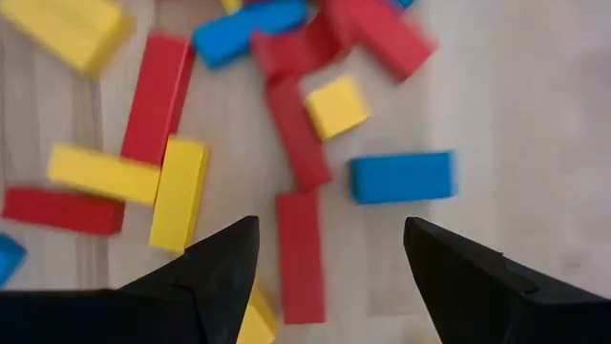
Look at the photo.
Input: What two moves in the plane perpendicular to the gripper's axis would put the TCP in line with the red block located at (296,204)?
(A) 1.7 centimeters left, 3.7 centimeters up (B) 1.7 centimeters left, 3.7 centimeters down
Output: (B) 1.7 centimeters left, 3.7 centimeters down
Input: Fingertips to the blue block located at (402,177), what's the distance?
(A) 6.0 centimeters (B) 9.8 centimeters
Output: (B) 9.8 centimeters
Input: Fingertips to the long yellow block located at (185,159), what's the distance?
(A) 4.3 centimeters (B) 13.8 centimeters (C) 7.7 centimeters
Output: (B) 13.8 centimeters
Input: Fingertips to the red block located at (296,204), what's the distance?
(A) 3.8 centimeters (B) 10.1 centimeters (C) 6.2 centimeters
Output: (B) 10.1 centimeters
